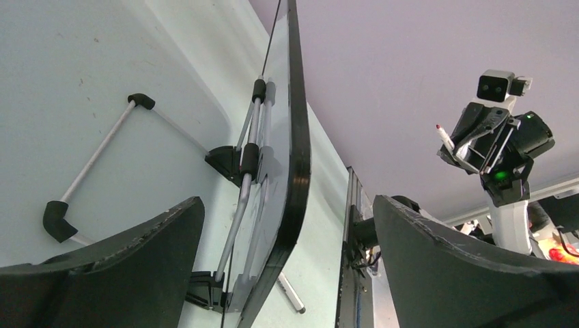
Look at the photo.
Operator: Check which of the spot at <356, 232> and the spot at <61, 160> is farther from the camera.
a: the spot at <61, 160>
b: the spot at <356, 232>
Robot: b
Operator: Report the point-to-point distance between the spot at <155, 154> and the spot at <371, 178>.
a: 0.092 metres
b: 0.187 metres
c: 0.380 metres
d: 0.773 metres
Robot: d
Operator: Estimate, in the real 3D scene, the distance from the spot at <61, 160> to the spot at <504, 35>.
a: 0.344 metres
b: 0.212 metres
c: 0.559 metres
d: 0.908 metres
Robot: d
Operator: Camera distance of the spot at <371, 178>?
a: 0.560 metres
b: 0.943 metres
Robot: b
